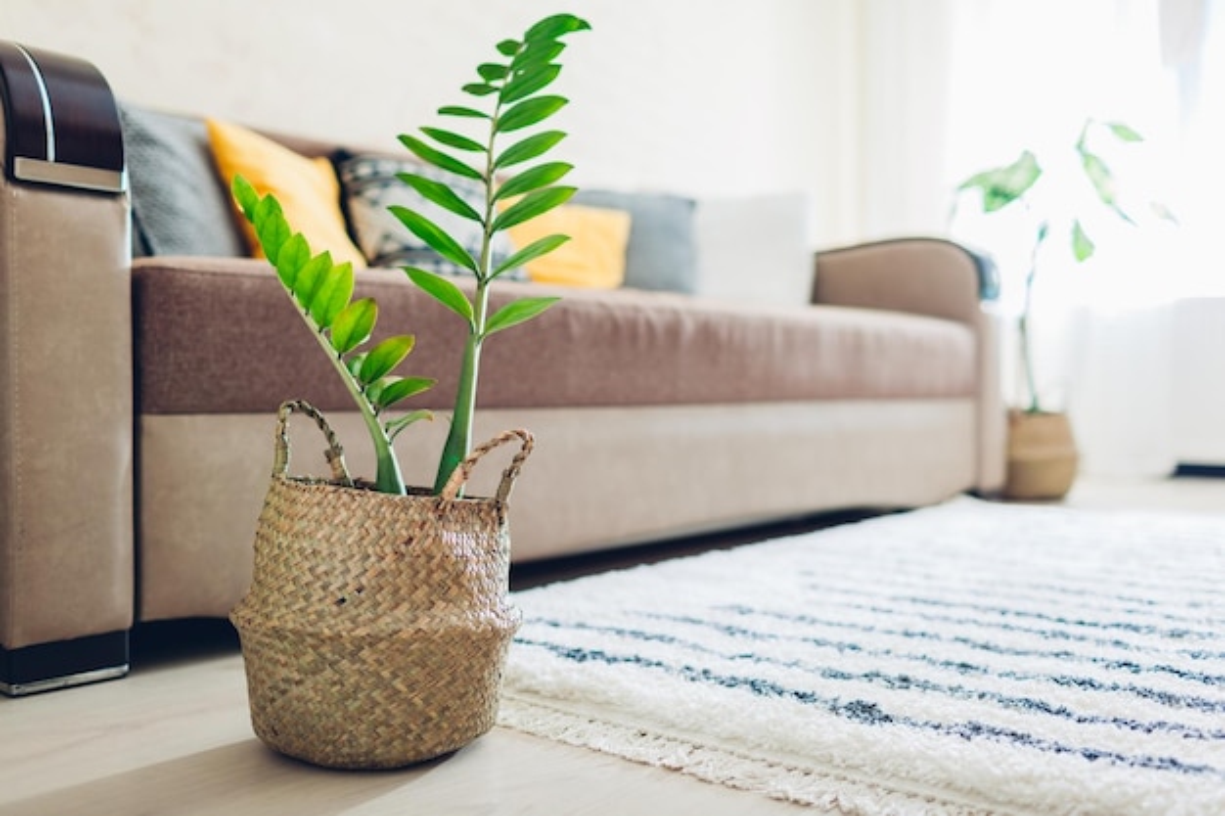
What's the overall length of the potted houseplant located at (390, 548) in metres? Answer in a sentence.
Along its longest axis, the potted houseplant located at (390, 548) measures 0.7 m.
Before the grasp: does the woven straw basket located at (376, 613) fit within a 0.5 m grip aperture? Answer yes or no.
Yes
